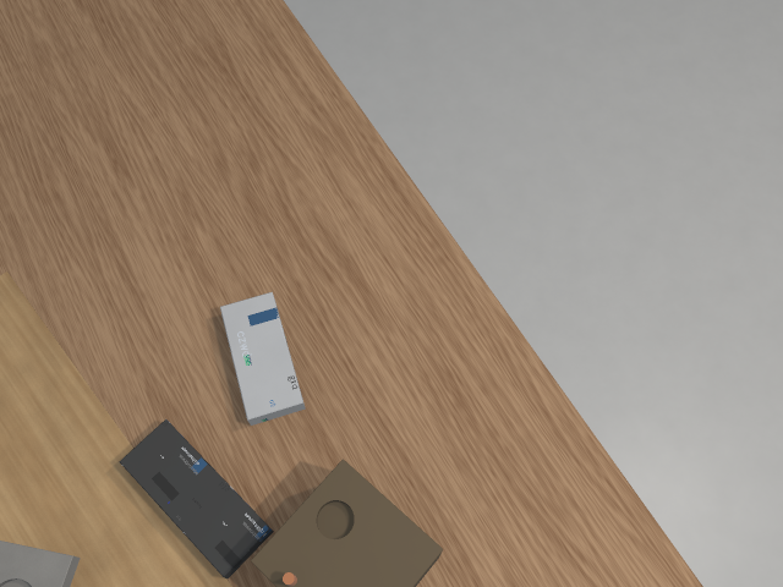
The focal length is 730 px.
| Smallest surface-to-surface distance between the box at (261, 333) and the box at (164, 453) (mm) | 44 mm |
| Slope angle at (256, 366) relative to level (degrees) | 0° |
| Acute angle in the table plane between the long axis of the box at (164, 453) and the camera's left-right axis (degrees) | 43° |
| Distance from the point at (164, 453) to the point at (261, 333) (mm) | 122 mm |
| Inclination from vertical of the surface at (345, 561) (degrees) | 90° |
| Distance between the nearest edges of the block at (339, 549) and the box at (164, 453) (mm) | 13 mm |
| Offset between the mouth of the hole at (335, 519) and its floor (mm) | 6 mm |
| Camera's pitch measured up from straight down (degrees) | 25° |
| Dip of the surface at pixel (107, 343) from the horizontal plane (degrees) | 0° |
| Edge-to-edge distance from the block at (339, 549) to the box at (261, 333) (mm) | 65 mm |
